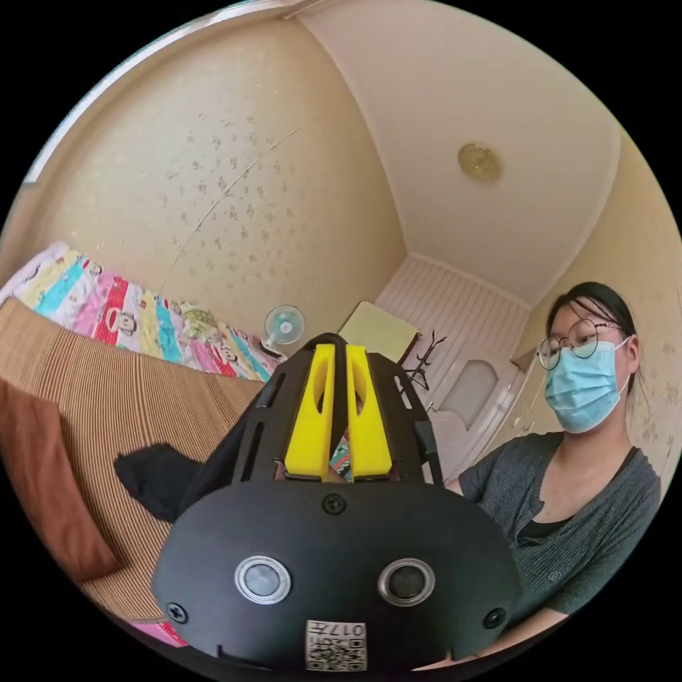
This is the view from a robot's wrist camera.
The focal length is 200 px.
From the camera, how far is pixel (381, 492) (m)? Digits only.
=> 0.048
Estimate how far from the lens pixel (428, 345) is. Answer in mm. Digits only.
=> 2565
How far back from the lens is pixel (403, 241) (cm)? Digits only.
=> 262.6
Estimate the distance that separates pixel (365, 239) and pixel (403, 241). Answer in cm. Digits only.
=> 87.5
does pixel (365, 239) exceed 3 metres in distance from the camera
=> Nope
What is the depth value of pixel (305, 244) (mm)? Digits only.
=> 1653
